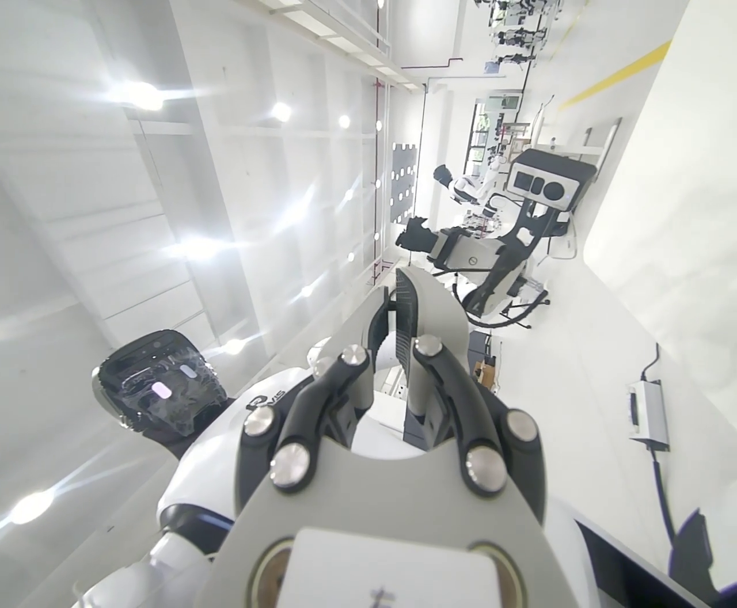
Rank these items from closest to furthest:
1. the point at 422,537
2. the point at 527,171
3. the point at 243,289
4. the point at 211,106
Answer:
the point at 422,537, the point at 527,171, the point at 211,106, the point at 243,289

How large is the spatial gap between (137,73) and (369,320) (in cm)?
429.2

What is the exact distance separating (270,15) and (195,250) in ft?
11.851

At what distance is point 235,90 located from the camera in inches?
144.28

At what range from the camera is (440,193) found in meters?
7.508

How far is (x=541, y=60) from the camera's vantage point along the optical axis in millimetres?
5645

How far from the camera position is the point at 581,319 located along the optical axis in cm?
209.3

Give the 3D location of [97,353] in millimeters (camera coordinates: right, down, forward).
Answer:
(-3091, 730, 2701)

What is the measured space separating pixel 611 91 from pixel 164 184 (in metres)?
4.995

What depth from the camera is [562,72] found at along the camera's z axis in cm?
422.7

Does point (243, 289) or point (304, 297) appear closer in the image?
point (243, 289)

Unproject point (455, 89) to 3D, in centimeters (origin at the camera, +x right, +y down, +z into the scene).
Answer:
(170.7, -511.5, 672.8)

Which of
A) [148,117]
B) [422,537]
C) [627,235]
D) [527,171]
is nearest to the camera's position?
[422,537]

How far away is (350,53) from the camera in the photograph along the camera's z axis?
5409 millimetres

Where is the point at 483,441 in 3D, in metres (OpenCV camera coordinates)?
(0.026, 0.044, 0.072)

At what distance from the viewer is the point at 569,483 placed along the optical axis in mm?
1653

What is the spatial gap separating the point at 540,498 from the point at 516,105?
839.4 centimetres

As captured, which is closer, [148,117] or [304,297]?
[148,117]

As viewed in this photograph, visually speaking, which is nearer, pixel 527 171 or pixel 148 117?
pixel 527 171

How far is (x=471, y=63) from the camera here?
627.9cm

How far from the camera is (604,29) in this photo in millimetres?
2789

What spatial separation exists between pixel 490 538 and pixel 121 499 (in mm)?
5247

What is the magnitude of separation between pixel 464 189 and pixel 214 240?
12.048ft
